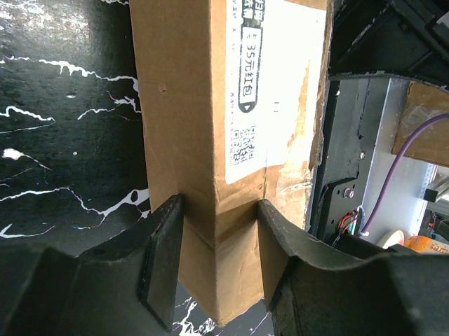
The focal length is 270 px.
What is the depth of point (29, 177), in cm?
13.1
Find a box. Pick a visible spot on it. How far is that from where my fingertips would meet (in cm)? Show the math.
Where the fingertips would meet: at (222, 206), depth ~ 14.9 cm
Box: at (231, 83), depth ~ 10.7 cm
Ahead = object depth - fingertip depth = 10.7 - 14.9 = -4.2 cm
Right of the fingertips ~ 0.4 cm
Down from the fingertips ~ -5.3 cm
Distance = sqrt(ahead**2 + right**2 + down**2) = sqrt((-4.2)**2 + 0.4**2 + (-5.3)**2) = 6.8 cm
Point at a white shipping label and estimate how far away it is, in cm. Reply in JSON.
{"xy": [275, 36], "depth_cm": 11.5}
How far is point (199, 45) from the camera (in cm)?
9.9
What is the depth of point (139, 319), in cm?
7.1
